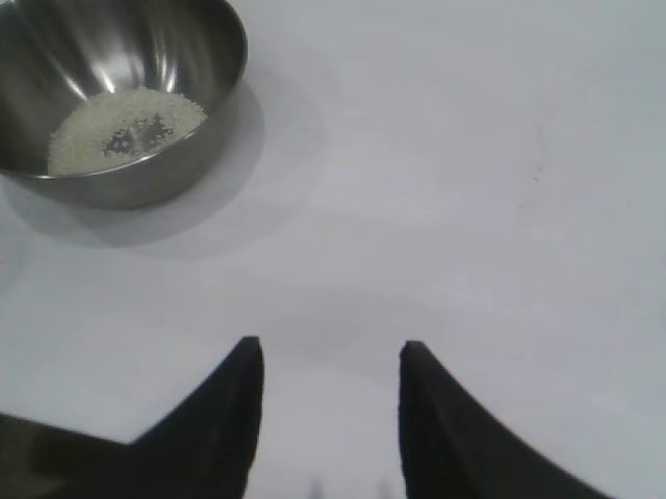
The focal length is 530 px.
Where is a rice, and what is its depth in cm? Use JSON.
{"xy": [117, 129], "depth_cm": 42.8}
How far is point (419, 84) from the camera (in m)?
0.46
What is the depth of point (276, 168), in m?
0.41
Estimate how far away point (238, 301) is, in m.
0.35
